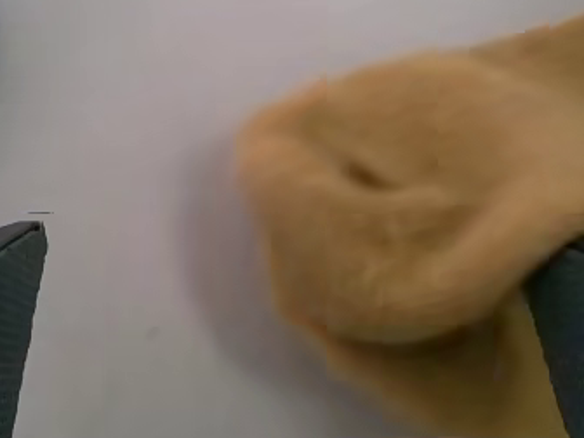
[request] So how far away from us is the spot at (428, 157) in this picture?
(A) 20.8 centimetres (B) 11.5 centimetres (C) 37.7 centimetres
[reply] B
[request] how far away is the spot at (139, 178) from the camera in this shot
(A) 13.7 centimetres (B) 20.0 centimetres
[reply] A
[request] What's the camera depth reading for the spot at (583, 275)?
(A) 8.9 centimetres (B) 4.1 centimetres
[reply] A
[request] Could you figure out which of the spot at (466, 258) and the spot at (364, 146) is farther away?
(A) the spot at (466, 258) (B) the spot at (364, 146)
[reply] B
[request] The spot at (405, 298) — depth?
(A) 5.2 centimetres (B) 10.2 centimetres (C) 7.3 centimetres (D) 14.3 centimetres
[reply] B
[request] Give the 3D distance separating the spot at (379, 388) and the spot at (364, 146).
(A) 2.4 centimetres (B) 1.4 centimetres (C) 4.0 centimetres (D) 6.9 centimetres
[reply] C
